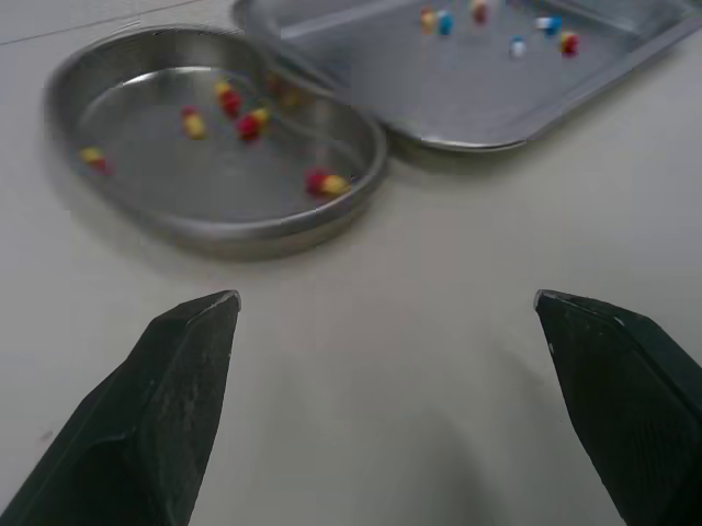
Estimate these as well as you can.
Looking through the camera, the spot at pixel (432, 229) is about 182mm away.
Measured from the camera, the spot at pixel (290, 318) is 148mm away.
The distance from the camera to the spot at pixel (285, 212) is 179mm.
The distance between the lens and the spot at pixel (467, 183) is 201mm.
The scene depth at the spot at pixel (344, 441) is 125mm.
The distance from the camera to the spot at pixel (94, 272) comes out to 153mm.
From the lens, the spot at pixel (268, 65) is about 240mm away.
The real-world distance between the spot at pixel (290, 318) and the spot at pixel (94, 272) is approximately 73mm.
